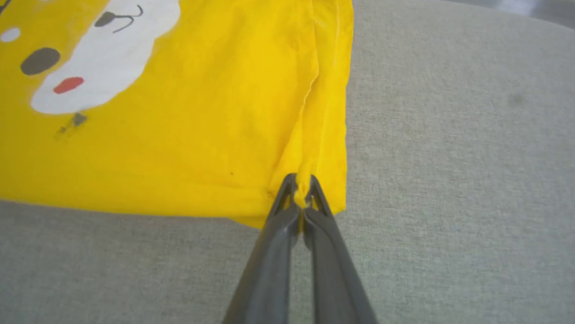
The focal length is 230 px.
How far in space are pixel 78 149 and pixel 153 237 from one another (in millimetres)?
78

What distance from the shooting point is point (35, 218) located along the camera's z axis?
0.448 ft

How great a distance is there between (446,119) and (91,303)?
0.827 feet

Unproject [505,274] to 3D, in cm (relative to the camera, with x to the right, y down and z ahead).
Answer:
(12.8, 6.6, 12.9)

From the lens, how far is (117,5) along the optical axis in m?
0.207

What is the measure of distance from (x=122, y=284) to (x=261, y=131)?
116 mm

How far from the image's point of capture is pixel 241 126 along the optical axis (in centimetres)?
15.2

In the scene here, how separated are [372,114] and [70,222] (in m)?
0.207

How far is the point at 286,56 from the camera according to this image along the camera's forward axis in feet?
0.572

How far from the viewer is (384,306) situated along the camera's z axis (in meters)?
0.122

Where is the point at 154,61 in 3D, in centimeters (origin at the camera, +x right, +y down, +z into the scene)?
(-10.1, -7.7, 17.6)

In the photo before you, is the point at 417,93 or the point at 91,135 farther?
the point at 417,93

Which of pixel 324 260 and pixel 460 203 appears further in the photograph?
pixel 460 203

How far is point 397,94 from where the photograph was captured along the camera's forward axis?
17.7cm

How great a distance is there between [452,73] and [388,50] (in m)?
0.057

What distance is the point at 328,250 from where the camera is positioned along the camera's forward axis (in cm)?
6.7

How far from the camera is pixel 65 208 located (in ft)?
0.456

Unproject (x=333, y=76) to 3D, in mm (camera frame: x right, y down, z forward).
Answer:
(33, -62, 166)

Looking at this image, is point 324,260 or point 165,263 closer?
point 324,260

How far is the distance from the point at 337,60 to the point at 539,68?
196mm

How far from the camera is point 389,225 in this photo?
13.7cm

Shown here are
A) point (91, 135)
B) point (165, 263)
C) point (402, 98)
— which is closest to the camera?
point (165, 263)

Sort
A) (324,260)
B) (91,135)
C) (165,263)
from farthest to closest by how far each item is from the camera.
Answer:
(91,135) > (165,263) > (324,260)
